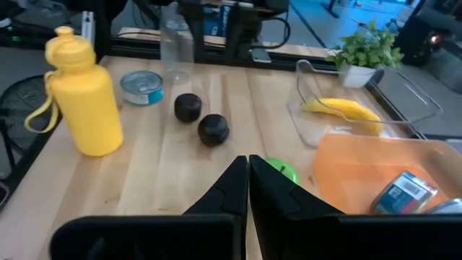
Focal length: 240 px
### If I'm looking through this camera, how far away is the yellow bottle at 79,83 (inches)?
About 11.6 in

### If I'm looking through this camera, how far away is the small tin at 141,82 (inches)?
About 19.2 in

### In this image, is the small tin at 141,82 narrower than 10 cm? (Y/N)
Y

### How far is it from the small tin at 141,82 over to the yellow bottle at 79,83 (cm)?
About 19.7 cm

